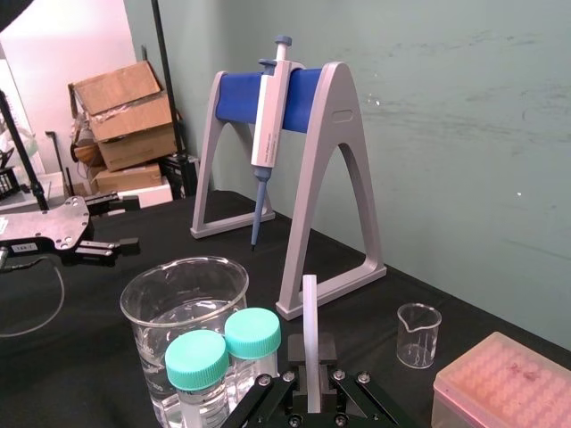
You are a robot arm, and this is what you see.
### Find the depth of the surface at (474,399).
Around 23.8 cm.

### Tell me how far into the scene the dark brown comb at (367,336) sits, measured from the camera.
I can't tell, because I don't see any dark brown comb.

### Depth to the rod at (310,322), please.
Looks like 16.3 cm.

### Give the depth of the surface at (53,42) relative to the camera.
It's roughly 224.5 cm from the lens.

